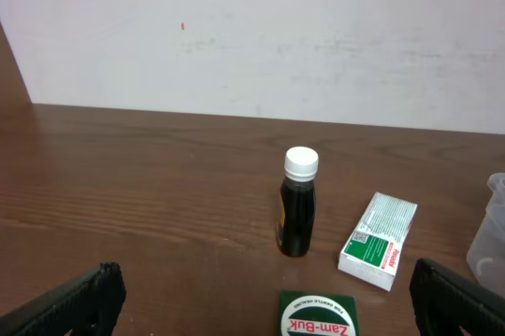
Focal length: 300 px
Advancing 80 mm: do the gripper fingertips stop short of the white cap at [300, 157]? yes
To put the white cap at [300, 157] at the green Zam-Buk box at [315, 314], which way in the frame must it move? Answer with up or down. down
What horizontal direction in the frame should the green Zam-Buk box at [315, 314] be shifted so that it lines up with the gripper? left
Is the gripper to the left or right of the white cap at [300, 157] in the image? left
